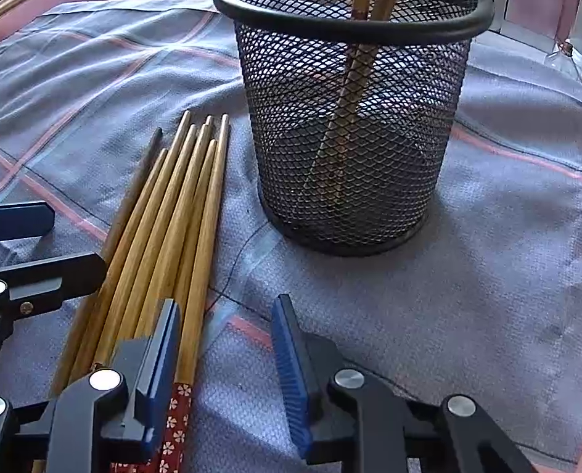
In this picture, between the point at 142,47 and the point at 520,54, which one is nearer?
the point at 520,54

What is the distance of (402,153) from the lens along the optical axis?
0.113 meters

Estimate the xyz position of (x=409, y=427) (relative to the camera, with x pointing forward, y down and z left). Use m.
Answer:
(0.074, 0.042, -0.028)

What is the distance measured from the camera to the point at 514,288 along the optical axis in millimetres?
138

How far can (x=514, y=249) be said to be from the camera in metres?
0.148

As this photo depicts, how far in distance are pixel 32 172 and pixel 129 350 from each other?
0.165 m

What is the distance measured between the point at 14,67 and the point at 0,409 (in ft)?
1.206

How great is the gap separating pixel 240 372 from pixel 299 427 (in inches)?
1.97

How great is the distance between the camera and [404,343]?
12.9 centimetres

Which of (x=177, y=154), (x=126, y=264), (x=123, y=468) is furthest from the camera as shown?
(x=177, y=154)

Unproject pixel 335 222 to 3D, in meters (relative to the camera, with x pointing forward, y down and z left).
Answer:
(0.140, -0.005, -0.016)

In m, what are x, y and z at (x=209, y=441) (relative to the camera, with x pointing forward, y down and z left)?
(0.110, 0.068, 0.024)

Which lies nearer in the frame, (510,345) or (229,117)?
(510,345)

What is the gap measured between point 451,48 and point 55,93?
273 millimetres

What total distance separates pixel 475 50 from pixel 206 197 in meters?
0.220

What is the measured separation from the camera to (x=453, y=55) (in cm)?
8.7

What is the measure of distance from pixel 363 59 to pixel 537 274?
0.122 metres

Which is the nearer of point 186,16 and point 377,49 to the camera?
point 377,49

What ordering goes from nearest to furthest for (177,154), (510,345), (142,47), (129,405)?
(129,405), (510,345), (177,154), (142,47)

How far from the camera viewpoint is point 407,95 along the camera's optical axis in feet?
0.311

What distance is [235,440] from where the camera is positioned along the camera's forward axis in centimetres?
11.1

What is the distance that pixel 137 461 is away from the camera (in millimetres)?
63

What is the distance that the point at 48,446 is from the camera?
0.057 metres
